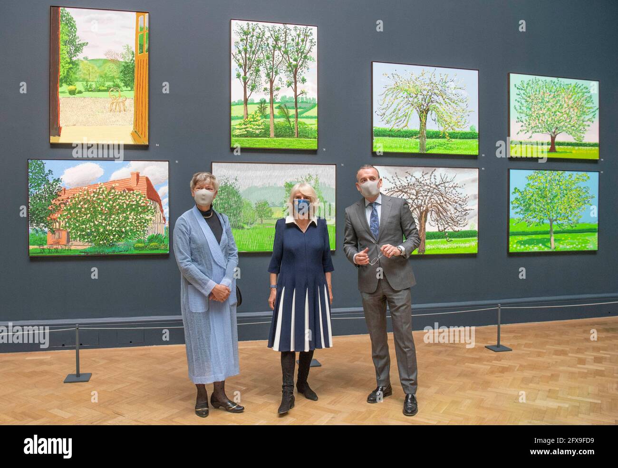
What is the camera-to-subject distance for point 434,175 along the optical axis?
7.09 metres

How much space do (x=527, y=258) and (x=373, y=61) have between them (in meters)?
3.99

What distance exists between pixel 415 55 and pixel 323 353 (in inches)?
182

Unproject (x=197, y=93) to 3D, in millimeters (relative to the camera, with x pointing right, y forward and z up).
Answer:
(-1529, 6316, 1918)

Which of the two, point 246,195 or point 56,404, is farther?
point 246,195

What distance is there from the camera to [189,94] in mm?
6297

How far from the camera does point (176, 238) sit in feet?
12.2

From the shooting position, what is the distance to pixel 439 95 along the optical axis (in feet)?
23.2

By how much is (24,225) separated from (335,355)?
4.28 metres

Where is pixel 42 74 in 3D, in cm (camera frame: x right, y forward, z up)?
(-342, 593, 205)

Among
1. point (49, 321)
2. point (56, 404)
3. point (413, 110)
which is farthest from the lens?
point (413, 110)

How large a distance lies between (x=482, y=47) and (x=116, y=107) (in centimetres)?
556

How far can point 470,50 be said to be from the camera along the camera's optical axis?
727 centimetres

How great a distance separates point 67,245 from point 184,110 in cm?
235

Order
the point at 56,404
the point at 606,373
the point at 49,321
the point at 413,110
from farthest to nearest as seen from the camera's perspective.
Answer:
the point at 413,110
the point at 49,321
the point at 606,373
the point at 56,404

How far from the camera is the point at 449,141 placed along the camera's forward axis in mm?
7137

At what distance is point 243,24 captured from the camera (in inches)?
252

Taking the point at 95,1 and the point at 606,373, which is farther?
the point at 95,1

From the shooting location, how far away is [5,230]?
589 cm

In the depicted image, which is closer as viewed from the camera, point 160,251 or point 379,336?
point 379,336

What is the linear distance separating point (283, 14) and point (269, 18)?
0.69 feet

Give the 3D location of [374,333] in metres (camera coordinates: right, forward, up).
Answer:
(0.59, 4.13, -0.89)

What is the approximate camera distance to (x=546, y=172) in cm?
757
